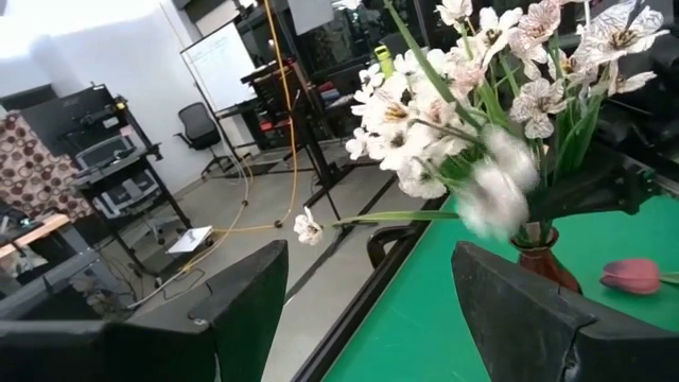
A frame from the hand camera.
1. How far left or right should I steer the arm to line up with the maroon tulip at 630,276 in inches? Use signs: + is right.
11.4
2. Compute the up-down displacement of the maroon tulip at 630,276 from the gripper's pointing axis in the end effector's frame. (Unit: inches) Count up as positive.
-5.8
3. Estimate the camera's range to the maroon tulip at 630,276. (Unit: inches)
14.0
